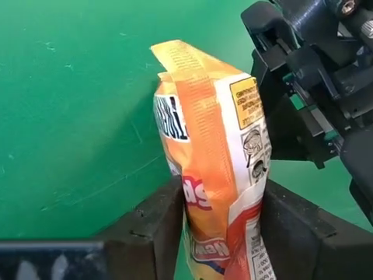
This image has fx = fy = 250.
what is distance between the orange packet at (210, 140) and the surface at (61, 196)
9 cm

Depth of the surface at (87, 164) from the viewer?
15 cm

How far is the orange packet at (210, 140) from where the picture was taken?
8 cm

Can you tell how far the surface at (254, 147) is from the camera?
9 cm

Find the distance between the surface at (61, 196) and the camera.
13 cm

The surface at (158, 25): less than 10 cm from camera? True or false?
False

